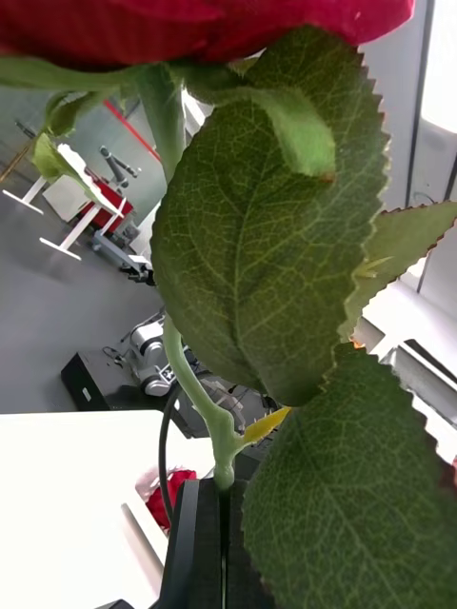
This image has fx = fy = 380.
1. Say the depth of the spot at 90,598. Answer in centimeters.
46.8 centimeters.
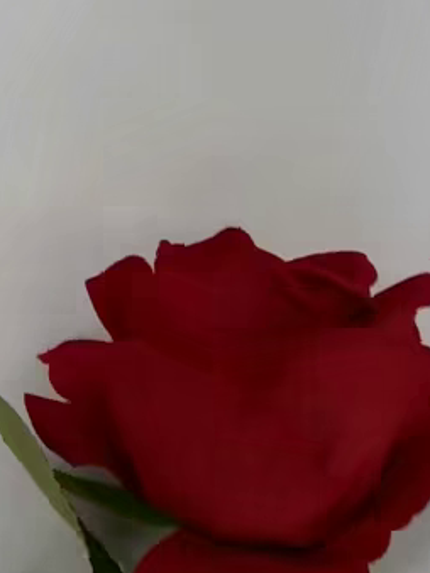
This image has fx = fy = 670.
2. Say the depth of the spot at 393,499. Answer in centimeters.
13.1 centimeters.
